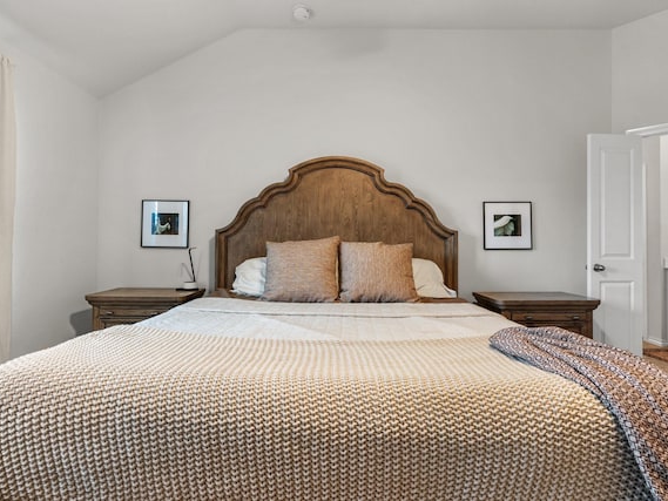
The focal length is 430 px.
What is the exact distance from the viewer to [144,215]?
326cm

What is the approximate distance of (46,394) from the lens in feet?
3.26

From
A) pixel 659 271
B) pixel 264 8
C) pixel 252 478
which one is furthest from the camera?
pixel 659 271

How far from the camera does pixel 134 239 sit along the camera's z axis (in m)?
3.30

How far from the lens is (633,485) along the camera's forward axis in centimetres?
94

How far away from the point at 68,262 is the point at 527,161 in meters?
3.46

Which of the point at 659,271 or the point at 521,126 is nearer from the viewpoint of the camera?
the point at 521,126

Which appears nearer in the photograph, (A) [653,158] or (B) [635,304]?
(B) [635,304]

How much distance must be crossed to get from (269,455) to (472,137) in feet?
9.69

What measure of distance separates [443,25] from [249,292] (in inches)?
96.7

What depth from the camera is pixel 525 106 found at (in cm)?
330

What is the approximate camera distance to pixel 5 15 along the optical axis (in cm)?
225

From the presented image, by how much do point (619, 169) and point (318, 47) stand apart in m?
2.39

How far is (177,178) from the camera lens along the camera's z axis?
3.28m

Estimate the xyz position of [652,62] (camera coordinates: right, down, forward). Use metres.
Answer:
(2.33, -1.37, 3.14)

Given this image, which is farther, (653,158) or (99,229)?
(653,158)

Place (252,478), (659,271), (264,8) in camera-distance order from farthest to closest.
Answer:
(659,271) > (264,8) > (252,478)

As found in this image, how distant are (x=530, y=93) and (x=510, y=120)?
26cm

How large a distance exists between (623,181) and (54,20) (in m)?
3.82

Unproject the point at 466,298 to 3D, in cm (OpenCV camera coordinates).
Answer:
(103, 37, 330)

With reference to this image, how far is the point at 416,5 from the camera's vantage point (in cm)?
296

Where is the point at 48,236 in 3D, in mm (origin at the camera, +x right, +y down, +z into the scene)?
(-1874, -92, 2779)

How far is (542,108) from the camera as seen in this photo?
10.8ft
